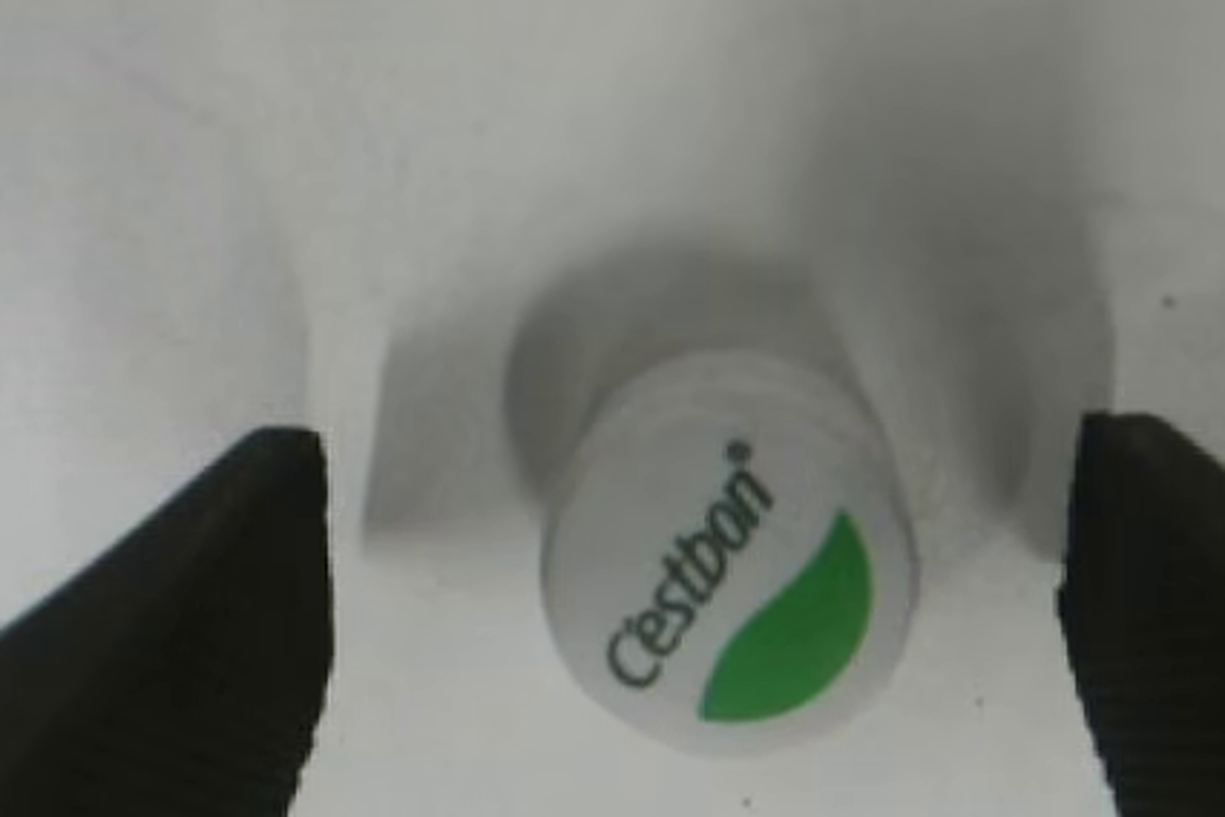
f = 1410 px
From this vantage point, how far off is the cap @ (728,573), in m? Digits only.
0.107
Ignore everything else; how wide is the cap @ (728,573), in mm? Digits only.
28
